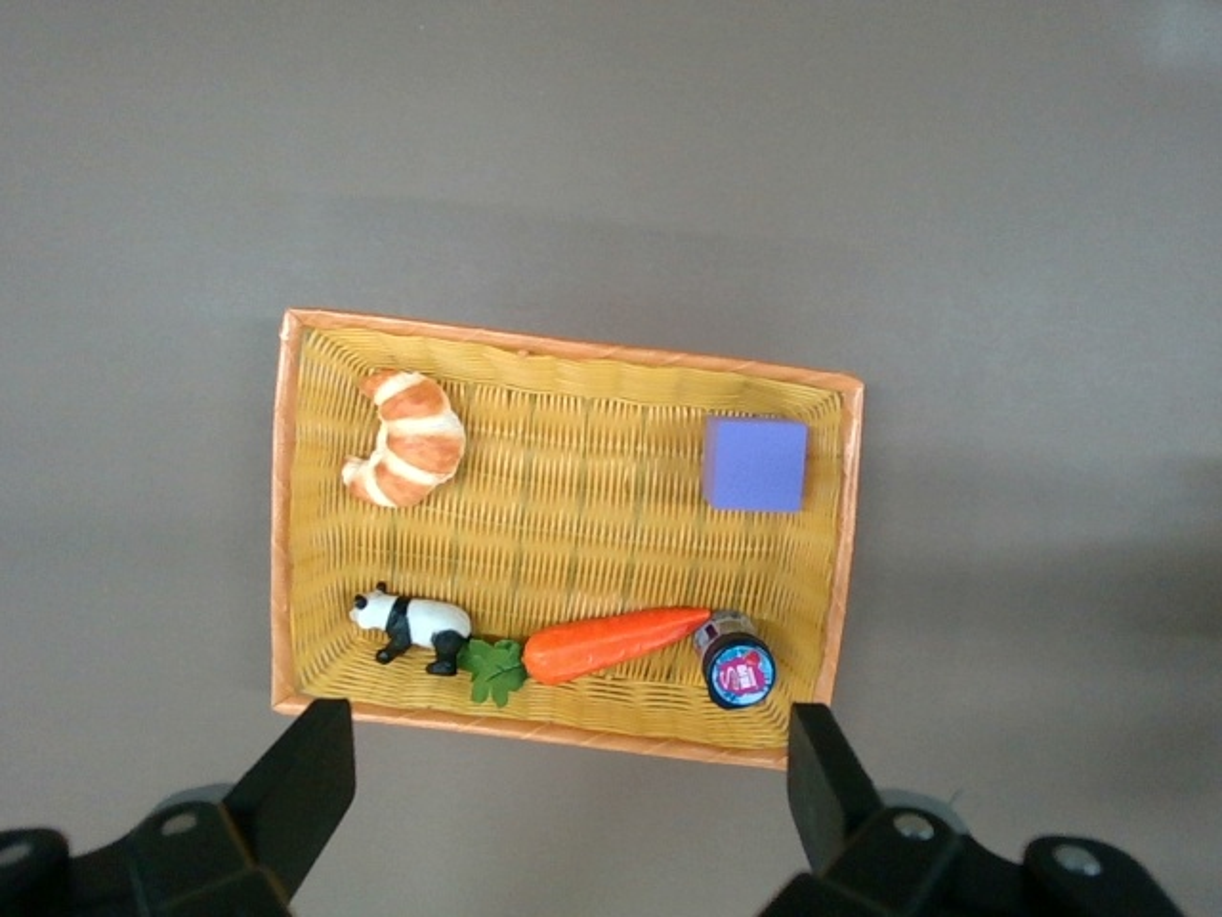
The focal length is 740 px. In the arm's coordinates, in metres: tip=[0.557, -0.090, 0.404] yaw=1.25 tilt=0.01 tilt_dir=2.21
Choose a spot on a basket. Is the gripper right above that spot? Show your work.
Basket: pixel (575, 514)
Going straight down, the gripper lands at: (600, 507)
Error right in the picture ≈ -0.019 m
Error up in the picture ≈ -0.005 m
Picture right, in the arm's axes = (cos(yaw), sin(yaw)) = (cos(1.25), sin(1.25)) = (0.315, 0.949)
Picture up, in the arm's axes = (-sin(yaw), cos(yaw)) = (-0.949, 0.315)
Move = error right × picture right + error up × picture up = -0.019 × (0.315, 0.949) + (-0.005) × (-0.949, 0.315) = (-0.001, -0.020) m
Goal = tip + move = (0.557, -0.090) + (-0.001, -0.020) = (0.556, -0.110) m
Distance to move = √((-0.001)² + (-0.020)²) = 0.02002 m
Lined up (within 0.02 m)? 0.02002 ≥ 0.02, so no
